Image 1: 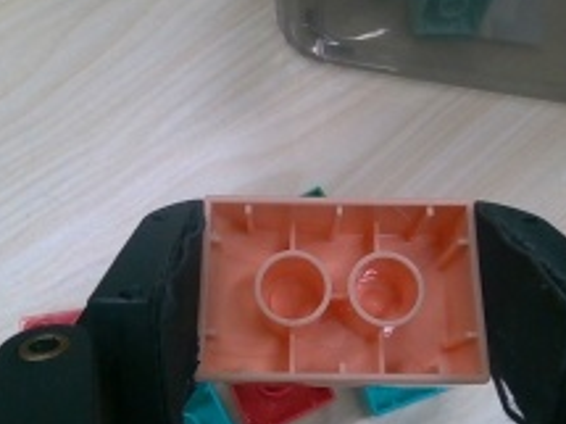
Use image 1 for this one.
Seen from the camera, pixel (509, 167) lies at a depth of 25.3 centimetres.
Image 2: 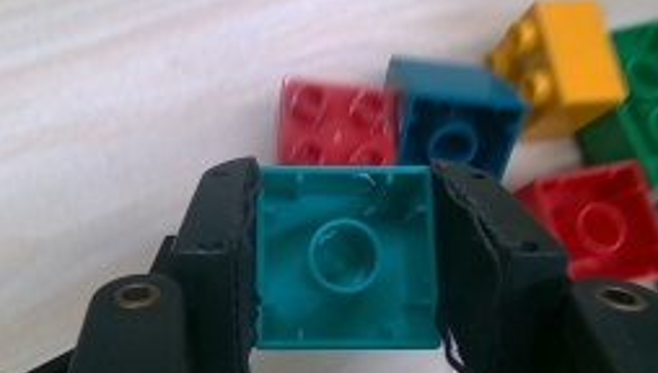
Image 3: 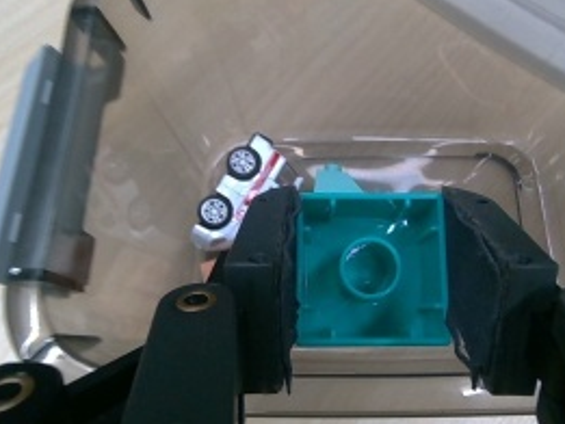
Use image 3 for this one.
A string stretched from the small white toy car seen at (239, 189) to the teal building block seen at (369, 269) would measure 13.5 centimetres.
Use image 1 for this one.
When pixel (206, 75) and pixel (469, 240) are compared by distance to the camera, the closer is pixel (469, 240).
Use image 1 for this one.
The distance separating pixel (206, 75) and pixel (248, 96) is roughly 2.3 centimetres.
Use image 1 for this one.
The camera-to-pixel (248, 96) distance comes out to 26.6 centimetres.
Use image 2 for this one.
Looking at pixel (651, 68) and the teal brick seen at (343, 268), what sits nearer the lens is the teal brick seen at (343, 268).
